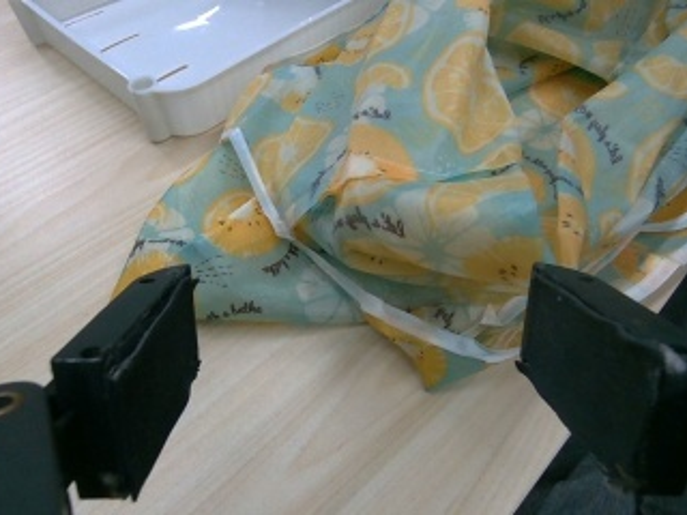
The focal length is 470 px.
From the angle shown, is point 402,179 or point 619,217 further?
point 619,217

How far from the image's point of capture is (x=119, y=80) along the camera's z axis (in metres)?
0.271

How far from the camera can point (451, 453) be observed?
0.181 meters

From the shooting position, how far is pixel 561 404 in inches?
3.47

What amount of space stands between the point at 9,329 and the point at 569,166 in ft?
0.821

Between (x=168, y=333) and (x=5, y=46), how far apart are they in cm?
38.8

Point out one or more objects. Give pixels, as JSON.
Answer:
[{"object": "bag", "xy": [471, 162]}]

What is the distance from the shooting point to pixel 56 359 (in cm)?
6.4

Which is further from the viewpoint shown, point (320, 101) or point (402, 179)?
point (320, 101)

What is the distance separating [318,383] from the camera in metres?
0.196

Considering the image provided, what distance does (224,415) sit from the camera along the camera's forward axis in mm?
186

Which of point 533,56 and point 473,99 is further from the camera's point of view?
point 533,56

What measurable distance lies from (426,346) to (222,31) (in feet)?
0.984

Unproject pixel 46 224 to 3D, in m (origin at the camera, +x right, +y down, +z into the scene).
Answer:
(-0.159, -0.018, 0.241)

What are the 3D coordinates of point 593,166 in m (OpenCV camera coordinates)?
(0.104, -0.038, 0.199)

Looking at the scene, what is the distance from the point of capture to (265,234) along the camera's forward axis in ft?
0.700

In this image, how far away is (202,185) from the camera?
23.0 cm

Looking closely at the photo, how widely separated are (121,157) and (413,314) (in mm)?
198
